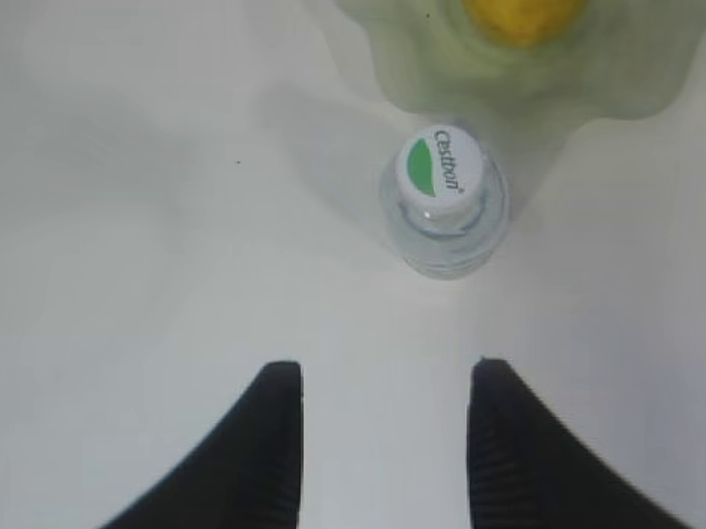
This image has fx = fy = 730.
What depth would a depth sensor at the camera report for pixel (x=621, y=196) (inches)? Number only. 16.7
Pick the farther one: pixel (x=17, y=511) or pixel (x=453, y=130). pixel (x=17, y=511)
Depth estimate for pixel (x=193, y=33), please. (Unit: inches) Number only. 18.5
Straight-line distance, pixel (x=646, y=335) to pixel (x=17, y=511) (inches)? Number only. 14.9
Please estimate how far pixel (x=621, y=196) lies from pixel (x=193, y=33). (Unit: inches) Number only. 11.2
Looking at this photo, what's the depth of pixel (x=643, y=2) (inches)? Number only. 16.8
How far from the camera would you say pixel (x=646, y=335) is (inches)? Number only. 16.3
